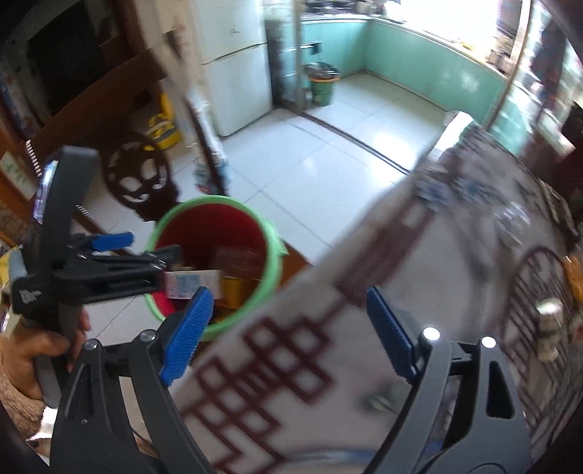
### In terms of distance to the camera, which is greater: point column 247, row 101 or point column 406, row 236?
point column 247, row 101

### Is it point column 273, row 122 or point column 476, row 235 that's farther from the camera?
point column 273, row 122

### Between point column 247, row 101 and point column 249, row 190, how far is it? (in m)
approx. 0.73 m

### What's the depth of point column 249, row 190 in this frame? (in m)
approx. 1.26 m

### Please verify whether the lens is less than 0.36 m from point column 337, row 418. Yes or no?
yes

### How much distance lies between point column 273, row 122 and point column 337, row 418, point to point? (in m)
approx. 1.75 m

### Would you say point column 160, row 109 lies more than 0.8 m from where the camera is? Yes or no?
yes

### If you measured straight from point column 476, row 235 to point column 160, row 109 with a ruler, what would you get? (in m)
approx. 2.09 m

